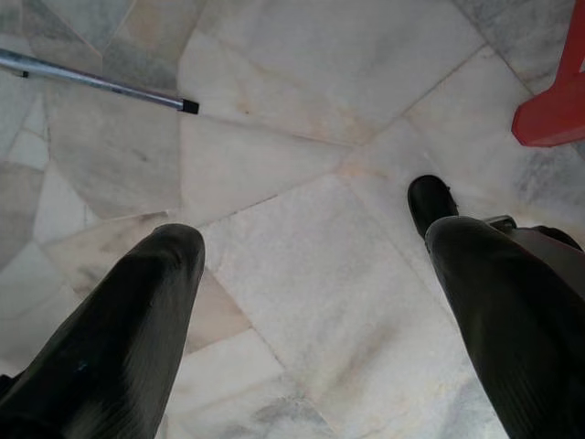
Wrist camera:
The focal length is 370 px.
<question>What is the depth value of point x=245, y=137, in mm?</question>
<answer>About 676 millimetres.</answer>
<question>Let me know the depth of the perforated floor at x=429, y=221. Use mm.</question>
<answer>Not in the image.</answer>
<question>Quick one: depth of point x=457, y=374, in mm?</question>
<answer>About 654 millimetres.</answer>
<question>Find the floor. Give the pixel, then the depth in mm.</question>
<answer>x=302, y=118, 650 millimetres</answer>
